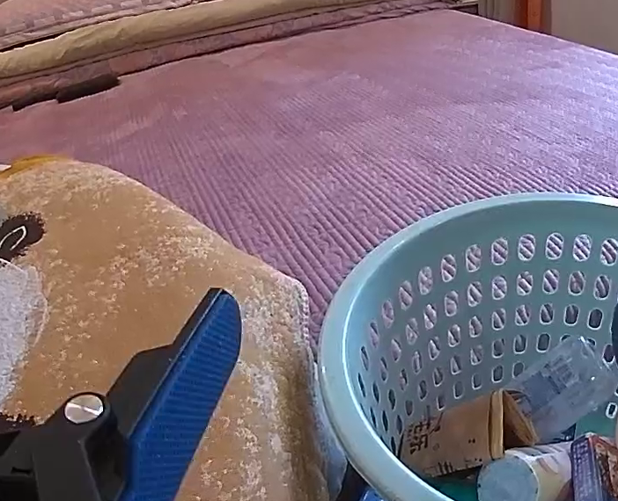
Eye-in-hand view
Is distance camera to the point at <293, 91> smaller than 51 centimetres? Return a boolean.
False

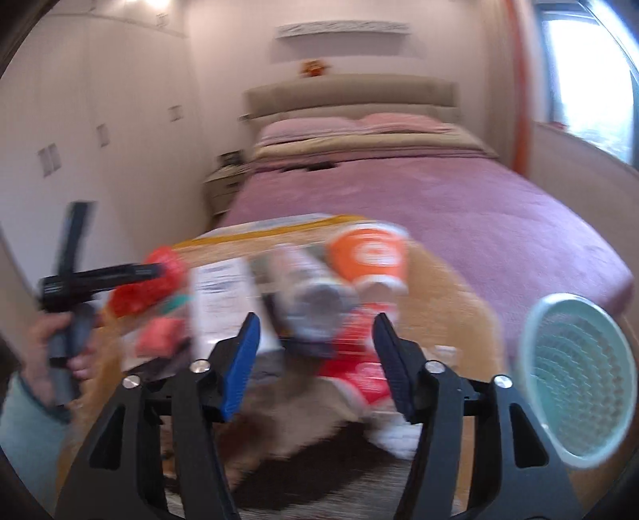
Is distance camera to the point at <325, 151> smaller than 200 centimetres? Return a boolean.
True

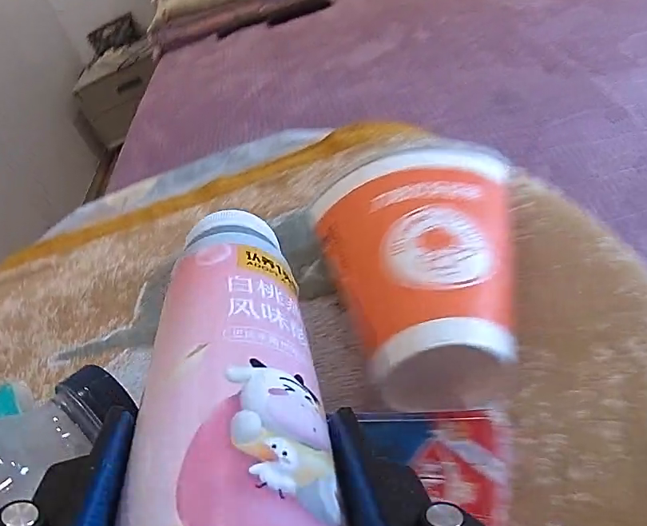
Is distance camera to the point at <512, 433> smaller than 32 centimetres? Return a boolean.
True

